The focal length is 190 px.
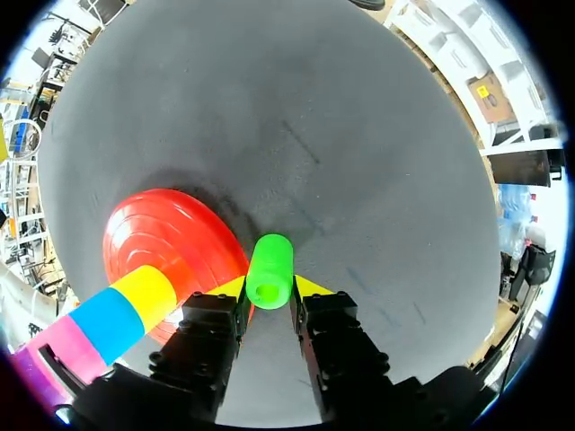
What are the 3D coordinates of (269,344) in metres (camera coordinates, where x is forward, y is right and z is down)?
(0.155, -0.007, 0.135)

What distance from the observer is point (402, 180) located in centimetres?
12.7

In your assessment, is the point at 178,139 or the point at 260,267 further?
the point at 178,139

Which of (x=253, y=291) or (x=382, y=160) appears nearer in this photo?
(x=253, y=291)

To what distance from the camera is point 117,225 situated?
0.423ft

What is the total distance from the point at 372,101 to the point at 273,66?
0.282 ft

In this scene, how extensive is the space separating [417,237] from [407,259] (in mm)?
21

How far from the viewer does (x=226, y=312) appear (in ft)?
0.22

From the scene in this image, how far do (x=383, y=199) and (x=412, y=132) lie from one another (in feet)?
0.22

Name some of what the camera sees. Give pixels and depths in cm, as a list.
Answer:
- green cylinder (270, 270): 8.9 cm

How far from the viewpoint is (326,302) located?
0.252ft

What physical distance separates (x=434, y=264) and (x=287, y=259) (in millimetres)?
152

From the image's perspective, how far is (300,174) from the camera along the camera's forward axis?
13.4cm

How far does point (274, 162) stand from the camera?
0.14 metres

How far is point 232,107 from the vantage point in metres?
0.13

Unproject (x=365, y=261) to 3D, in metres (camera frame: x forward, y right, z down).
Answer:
(0.138, 0.071, 0.042)

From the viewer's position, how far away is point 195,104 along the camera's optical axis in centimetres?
13.4

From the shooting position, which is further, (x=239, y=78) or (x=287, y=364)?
(x=287, y=364)
